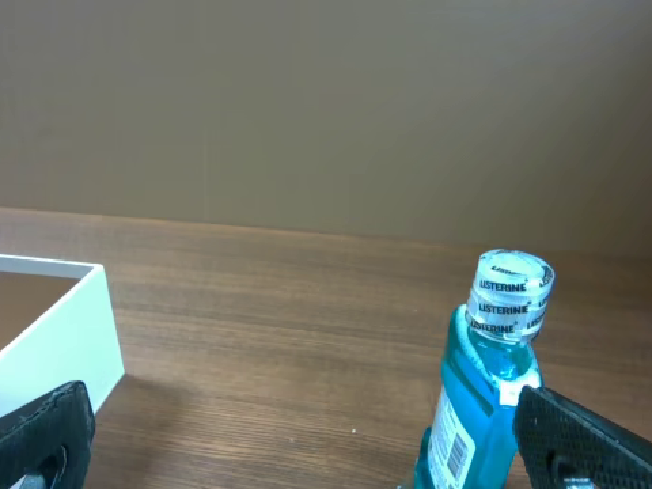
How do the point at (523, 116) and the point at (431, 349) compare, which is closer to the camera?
point at (431, 349)

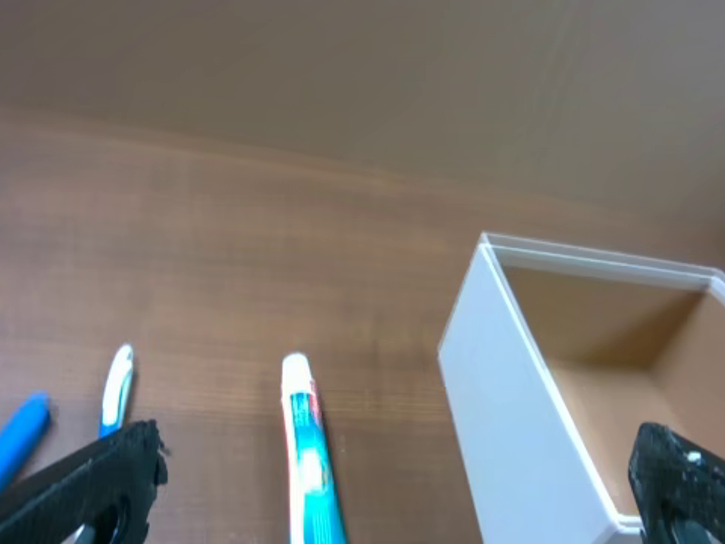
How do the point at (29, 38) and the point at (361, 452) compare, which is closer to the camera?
point at (361, 452)

